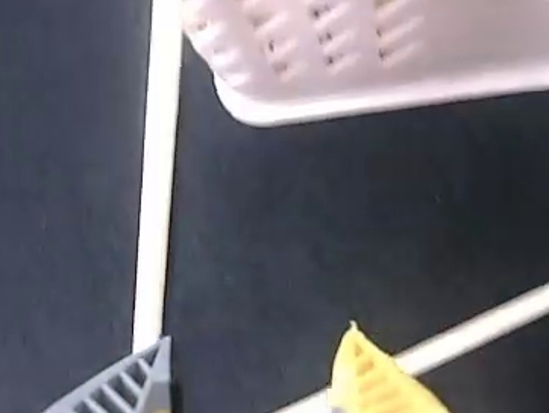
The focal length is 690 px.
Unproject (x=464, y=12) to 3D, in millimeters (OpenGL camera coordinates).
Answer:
(48, 49, -187)

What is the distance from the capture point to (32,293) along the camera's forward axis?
250mm

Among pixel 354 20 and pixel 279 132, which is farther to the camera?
pixel 279 132

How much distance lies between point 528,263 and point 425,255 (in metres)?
0.031

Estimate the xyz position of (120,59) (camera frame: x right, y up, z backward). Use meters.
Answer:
(-0.059, 0.056, -0.264)

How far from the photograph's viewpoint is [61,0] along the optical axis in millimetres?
274

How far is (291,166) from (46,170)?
9.5 centimetres

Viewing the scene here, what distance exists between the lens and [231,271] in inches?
9.37

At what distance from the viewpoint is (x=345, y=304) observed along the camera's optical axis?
229 mm

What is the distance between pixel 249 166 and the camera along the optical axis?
0.245 metres

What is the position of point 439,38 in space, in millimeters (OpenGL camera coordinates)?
(45, 46, -201)

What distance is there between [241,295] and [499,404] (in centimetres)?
8.8

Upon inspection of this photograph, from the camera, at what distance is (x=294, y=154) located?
0.243 m

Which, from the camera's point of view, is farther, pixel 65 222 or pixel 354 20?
pixel 65 222

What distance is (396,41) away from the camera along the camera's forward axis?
0.652ft

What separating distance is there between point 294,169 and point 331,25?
2.58 inches

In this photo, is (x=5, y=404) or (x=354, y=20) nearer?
(x=354, y=20)

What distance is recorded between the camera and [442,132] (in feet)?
0.775

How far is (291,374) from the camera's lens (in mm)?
227

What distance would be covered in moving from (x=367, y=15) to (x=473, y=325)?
101mm

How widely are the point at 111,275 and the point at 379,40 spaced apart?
12.3 centimetres
